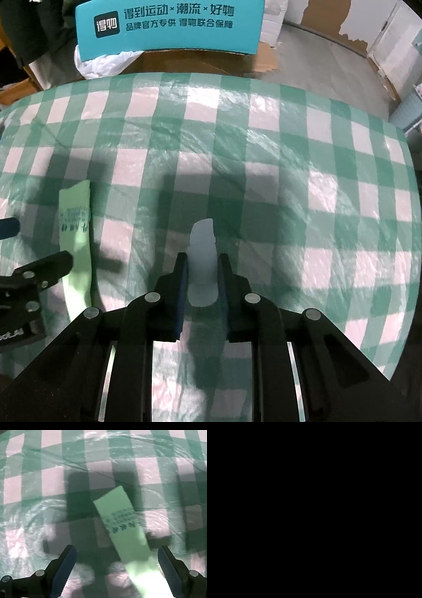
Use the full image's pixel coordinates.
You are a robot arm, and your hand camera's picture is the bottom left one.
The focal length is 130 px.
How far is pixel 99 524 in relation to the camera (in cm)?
14.7

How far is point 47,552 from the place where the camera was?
141 mm

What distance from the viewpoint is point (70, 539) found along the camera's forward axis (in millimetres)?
145

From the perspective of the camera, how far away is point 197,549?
0.144 m

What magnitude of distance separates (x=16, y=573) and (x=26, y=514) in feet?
0.267

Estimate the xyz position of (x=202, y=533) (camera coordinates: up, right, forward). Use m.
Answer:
(-0.029, 0.141, 0.146)

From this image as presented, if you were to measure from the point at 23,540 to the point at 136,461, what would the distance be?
172 mm

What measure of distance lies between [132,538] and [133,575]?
1.84 inches

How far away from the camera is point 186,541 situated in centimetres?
14.6

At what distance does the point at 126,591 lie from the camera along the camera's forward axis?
140mm

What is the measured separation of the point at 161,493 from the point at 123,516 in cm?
5.9

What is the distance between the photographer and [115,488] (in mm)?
149

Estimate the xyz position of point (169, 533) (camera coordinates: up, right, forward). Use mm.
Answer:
(-25, 82, 148)

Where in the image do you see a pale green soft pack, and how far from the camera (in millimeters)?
(129, 544), 139 millimeters

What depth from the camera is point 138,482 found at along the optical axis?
0.491 feet
